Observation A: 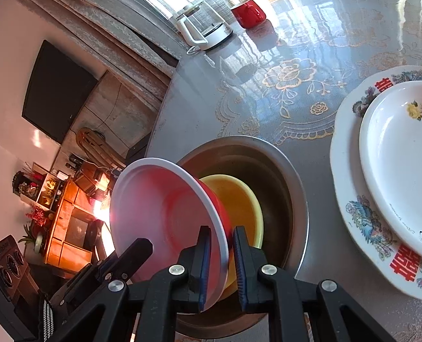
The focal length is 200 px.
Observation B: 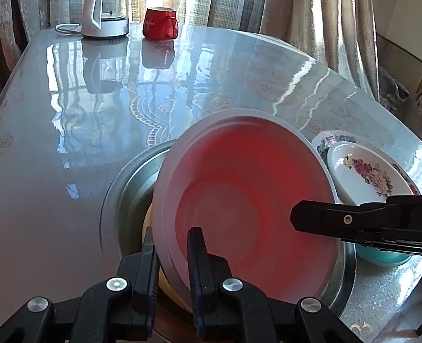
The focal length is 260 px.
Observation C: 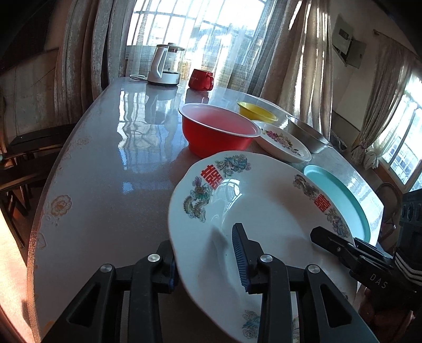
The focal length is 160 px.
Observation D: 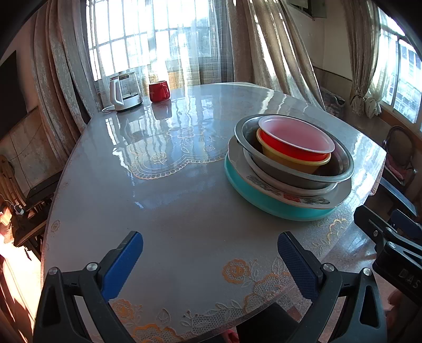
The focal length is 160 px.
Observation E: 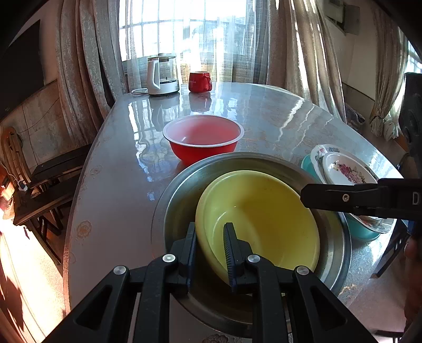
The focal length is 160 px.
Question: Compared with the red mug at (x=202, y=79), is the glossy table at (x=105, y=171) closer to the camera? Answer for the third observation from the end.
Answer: yep

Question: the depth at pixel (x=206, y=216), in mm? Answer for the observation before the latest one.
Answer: Pixel (x=206, y=216) appears at a camera distance of 193 millimeters.

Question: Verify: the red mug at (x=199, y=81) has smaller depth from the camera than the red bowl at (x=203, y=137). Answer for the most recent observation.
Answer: nope

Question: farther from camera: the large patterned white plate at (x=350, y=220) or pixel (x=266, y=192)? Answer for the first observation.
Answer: Comparing pixel (x=266, y=192) and the large patterned white plate at (x=350, y=220), the more distant object is pixel (x=266, y=192).

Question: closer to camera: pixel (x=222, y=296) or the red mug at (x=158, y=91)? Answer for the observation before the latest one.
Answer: For pixel (x=222, y=296) versus the red mug at (x=158, y=91), closer to the camera is pixel (x=222, y=296).

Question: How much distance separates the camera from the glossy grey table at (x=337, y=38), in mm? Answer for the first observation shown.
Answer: The depth of the glossy grey table at (x=337, y=38) is 232 millimeters.

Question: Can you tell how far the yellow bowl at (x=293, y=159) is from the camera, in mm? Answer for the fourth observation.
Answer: The yellow bowl at (x=293, y=159) is at a depth of 170 millimeters.

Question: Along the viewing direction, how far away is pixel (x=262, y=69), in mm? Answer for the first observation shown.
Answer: Looking through the camera, pixel (x=262, y=69) is about 313 millimeters away.

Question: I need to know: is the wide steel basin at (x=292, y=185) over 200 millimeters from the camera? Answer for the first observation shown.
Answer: nope

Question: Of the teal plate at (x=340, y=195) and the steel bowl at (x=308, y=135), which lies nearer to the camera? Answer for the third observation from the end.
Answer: Comparing how far the teal plate at (x=340, y=195) and the steel bowl at (x=308, y=135) are from the camera, the nearer is the teal plate.

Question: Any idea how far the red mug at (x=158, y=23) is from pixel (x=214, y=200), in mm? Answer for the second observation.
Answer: The red mug at (x=158, y=23) and pixel (x=214, y=200) are 578 millimeters apart.

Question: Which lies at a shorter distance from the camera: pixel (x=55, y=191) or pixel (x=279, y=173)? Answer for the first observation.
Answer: Of pixel (x=55, y=191) and pixel (x=279, y=173), the one in front from the camera's view is pixel (x=279, y=173).

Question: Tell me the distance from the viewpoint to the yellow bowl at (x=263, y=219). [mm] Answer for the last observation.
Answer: The yellow bowl at (x=263, y=219) has a depth from the camera of 152 millimeters.

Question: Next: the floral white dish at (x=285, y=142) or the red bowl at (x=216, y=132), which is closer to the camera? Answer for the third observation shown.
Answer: Between the floral white dish at (x=285, y=142) and the red bowl at (x=216, y=132), the one that comes first in depth is the red bowl.

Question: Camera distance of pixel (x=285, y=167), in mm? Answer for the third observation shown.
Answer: The camera is separated from pixel (x=285, y=167) by 184 millimeters.

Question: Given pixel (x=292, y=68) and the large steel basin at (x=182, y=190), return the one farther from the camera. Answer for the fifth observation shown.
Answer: Comparing how far pixel (x=292, y=68) and the large steel basin at (x=182, y=190) are from the camera, the farther is pixel (x=292, y=68).

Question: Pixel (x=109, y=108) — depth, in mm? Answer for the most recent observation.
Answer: Seen from the camera, pixel (x=109, y=108) lies at a depth of 764 millimeters.

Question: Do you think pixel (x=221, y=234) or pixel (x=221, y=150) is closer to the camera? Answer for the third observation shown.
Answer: From the camera's viewpoint, the closer of pixel (x=221, y=234) and pixel (x=221, y=150) is pixel (x=221, y=234).

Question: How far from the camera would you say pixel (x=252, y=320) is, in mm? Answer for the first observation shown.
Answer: Pixel (x=252, y=320) is at a depth of 86 millimeters.

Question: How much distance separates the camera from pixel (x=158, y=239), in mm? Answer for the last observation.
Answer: As far as I can tell, pixel (x=158, y=239) is 106 millimeters from the camera.

